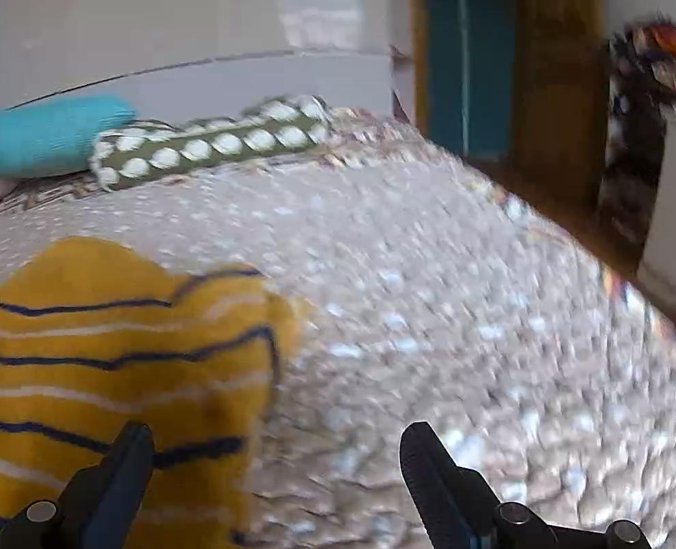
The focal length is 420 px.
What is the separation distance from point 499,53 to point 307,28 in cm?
172.0

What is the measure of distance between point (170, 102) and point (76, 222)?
164.6cm

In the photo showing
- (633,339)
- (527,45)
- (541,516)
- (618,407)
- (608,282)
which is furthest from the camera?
(527,45)

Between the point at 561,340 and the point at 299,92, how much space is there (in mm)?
1977

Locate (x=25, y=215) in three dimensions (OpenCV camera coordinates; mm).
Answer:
(-513, -114, 558)

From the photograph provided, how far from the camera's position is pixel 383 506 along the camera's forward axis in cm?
15.5

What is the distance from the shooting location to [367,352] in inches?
9.73

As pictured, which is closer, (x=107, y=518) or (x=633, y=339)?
(x=107, y=518)

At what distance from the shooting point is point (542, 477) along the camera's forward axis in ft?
0.526

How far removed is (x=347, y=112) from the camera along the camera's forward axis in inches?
47.61

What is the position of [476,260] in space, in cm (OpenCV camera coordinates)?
(12.0, -1.4, 35.1)

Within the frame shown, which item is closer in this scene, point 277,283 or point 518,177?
point 277,283

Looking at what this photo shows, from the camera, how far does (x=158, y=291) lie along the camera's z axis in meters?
0.198

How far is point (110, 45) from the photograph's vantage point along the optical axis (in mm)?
1646

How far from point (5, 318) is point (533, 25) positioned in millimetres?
3188

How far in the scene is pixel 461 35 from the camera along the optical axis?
2645mm

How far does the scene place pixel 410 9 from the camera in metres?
2.301

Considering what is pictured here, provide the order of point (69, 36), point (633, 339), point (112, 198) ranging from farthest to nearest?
point (69, 36)
point (112, 198)
point (633, 339)

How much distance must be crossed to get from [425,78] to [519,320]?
2.742m

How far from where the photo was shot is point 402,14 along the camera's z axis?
2303mm

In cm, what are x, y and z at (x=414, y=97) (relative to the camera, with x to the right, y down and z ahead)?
(53.2, -117.8, 260.9)

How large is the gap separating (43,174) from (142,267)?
27.06 inches

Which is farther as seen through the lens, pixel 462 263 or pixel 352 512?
pixel 462 263
